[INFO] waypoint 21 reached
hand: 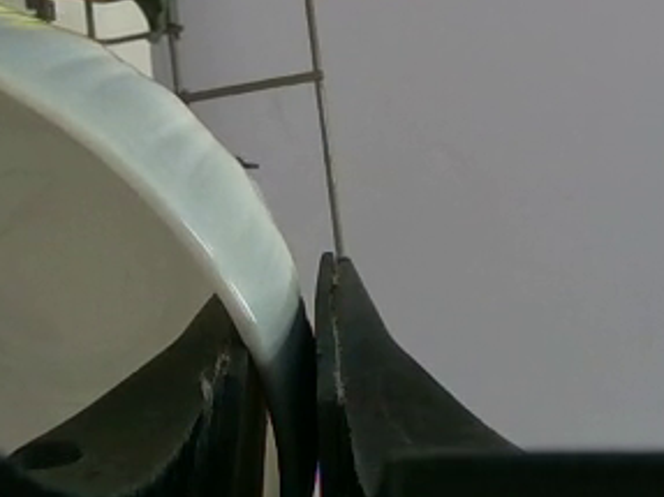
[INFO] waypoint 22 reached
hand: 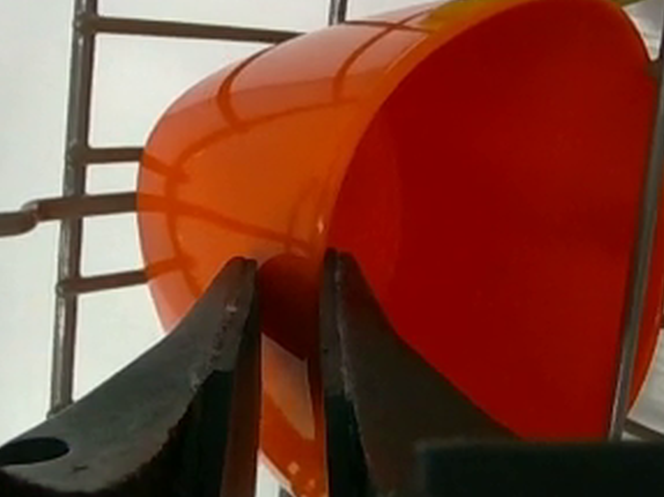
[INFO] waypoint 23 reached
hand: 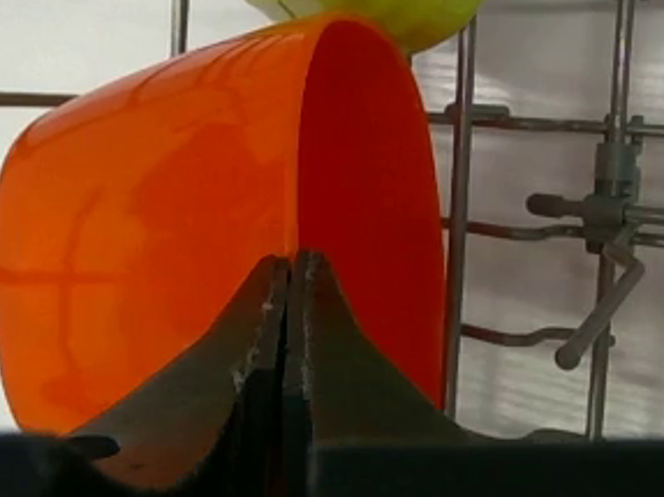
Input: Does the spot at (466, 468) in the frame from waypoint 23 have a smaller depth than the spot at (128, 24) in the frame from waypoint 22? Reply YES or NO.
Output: YES.
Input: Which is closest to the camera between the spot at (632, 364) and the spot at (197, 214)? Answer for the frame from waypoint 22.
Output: The spot at (197, 214).
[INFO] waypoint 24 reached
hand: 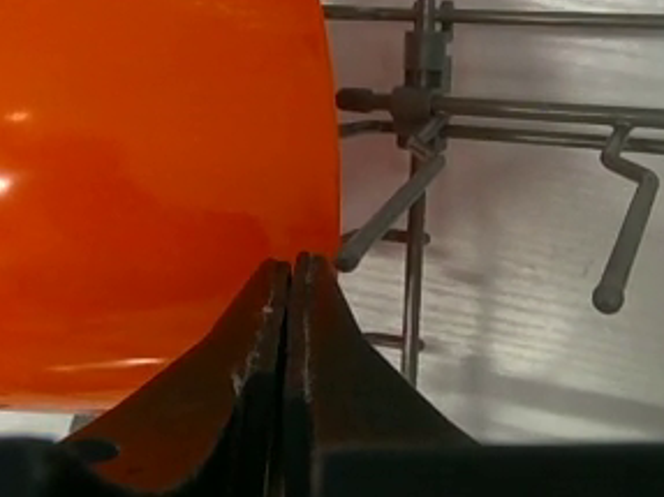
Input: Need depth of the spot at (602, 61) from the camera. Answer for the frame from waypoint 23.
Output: ~27.5 cm.
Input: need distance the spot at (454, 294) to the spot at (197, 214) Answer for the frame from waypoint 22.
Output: ~8.1 cm.
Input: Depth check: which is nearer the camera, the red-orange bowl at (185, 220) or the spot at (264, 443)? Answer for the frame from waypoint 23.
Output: The spot at (264, 443).
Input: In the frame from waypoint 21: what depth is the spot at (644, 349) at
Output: ~62.4 cm.
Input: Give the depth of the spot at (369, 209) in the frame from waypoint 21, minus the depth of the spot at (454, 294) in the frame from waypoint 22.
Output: 45.0 cm.
